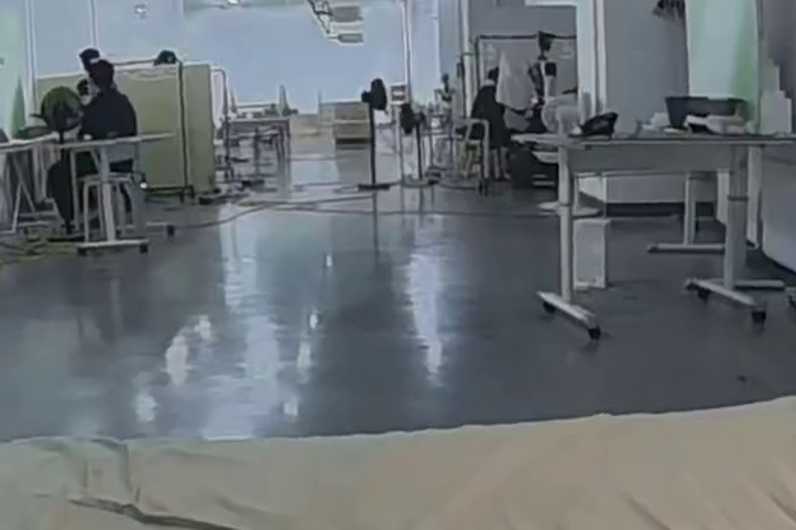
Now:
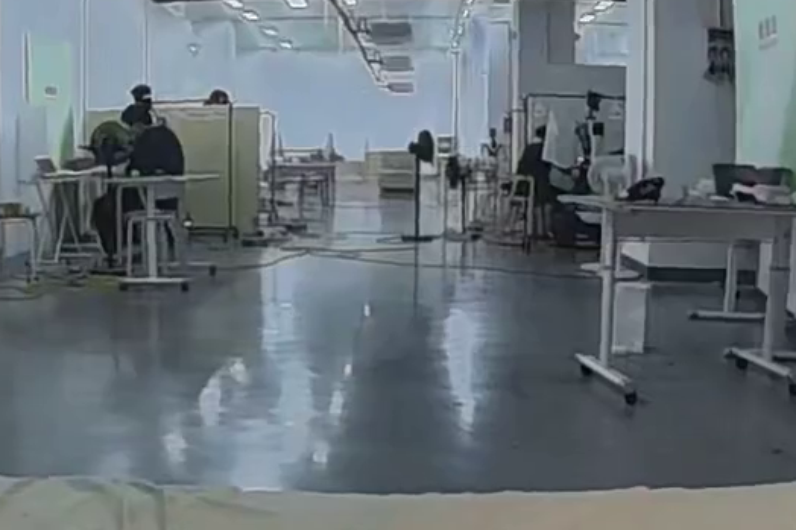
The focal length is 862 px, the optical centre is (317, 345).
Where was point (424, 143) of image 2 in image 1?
[377, 92]
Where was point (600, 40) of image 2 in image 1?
out of view
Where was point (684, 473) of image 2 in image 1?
[651, 404]
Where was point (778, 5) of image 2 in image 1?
out of view
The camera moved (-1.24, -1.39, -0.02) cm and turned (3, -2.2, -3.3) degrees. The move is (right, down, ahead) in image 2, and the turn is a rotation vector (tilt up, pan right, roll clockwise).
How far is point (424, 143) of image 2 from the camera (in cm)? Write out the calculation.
In image 1: (377, 92)
Lens distortion: too large to triangulate
Depth by eye ~ 681.3 cm
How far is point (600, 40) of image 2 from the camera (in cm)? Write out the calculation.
In image 1: out of view, so can't triangulate
Depth by eye ~ 693.4 cm
